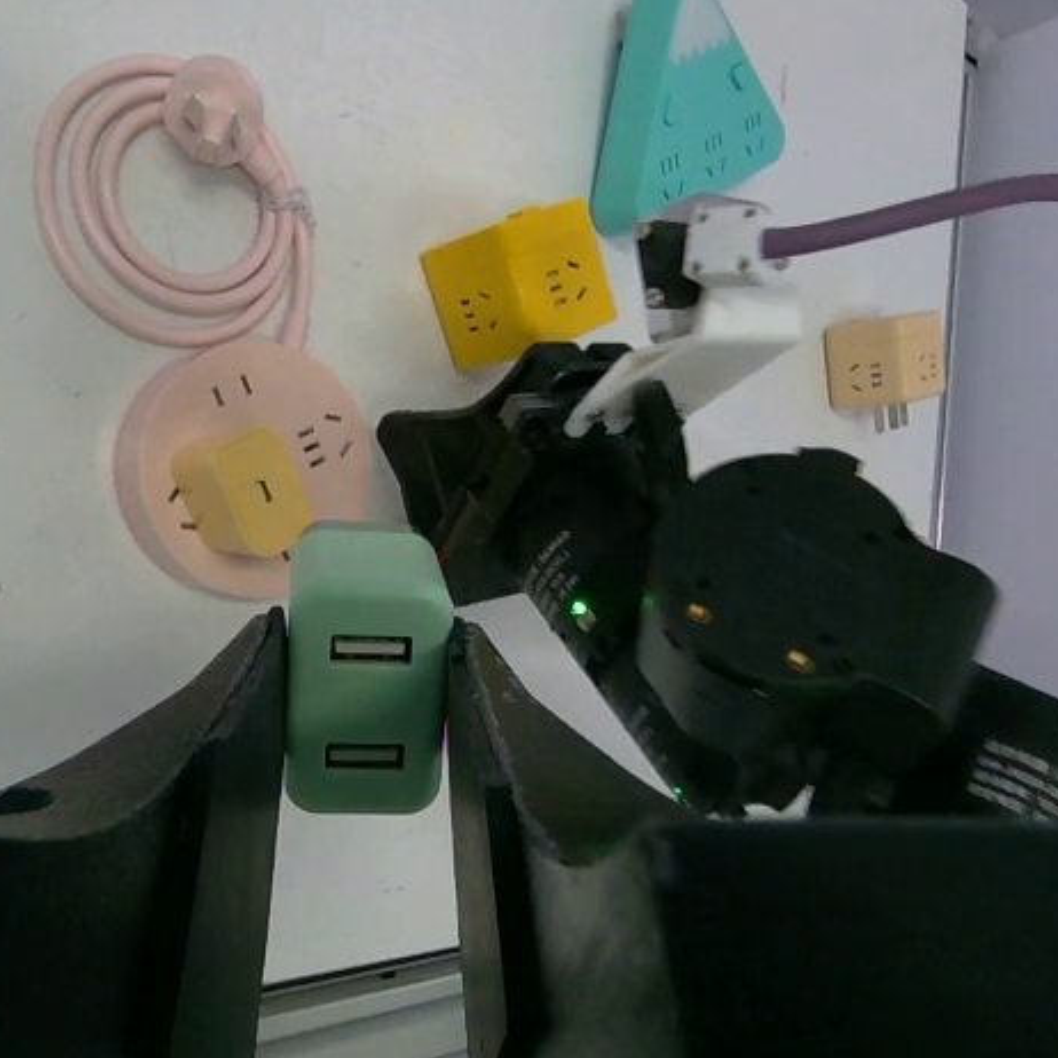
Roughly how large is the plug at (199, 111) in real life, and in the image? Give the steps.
Real span ≈ 3.6 cm
Edges: (163, 111), (262, 111)
Span in pixels = 262 - 163 = 99 px
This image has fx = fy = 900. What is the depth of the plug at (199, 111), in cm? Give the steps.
Distance from the camera = focal length · real span / span in pixels = 900 · 3.6 / 99 = 32.7 cm
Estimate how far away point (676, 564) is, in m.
0.193
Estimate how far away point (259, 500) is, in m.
0.304
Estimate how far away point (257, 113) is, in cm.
33.9
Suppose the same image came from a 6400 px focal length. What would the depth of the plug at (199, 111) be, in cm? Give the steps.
Distance from the camera = focal length · real span / span in pixels = 6400 · 3.6 / 99 = 232.7 cm
